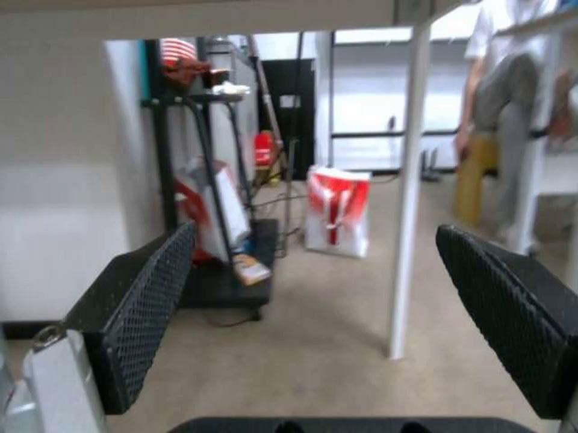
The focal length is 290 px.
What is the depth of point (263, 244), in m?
1.34
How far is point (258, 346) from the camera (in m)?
0.91
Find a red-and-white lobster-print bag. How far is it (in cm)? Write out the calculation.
Position in the image: (338, 193)
Endpoints: (307, 210), (367, 212)
Size in the image = √((367 − 307)² + (212 − 210)²) = 60 px
Actual size ≈ 28.3 cm
Depth = focal length × actual size / size in the image = 290 × 28.3 / 60 = 136.8 cm
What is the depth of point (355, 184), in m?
1.32
